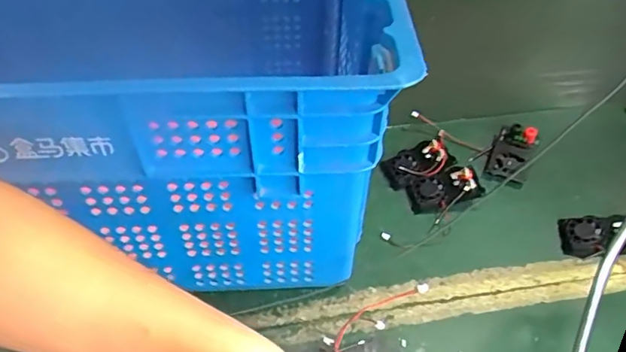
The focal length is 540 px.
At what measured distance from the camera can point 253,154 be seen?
0.435 meters

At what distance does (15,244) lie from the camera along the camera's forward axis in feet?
1.007

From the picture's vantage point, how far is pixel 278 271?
1.912ft

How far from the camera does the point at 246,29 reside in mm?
780

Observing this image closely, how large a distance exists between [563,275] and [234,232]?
1.283ft

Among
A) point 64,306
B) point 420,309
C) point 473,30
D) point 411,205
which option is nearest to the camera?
point 64,306

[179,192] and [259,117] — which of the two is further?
[179,192]

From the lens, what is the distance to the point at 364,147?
43.3 centimetres

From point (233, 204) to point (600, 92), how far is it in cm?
69.4

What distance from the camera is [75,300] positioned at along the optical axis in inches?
12.61

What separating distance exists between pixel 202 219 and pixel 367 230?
242 millimetres

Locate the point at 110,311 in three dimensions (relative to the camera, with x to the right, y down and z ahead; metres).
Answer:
(-0.124, 0.083, 0.328)

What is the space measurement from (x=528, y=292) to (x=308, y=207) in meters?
0.298

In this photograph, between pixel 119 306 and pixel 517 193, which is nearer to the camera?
pixel 119 306

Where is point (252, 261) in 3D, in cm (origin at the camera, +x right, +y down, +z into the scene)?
(-6.4, 9.0, 56.4)

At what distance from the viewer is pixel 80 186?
1.509ft

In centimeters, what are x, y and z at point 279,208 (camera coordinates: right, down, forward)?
(-3.1, 3.0, 49.6)

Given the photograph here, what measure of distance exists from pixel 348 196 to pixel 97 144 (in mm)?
217

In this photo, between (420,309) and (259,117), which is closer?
(259,117)

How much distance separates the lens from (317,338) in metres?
0.578

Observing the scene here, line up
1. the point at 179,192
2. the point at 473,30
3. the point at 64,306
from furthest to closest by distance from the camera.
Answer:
1. the point at 473,30
2. the point at 179,192
3. the point at 64,306

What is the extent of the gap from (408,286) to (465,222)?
0.129m

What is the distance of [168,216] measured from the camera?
0.498 m
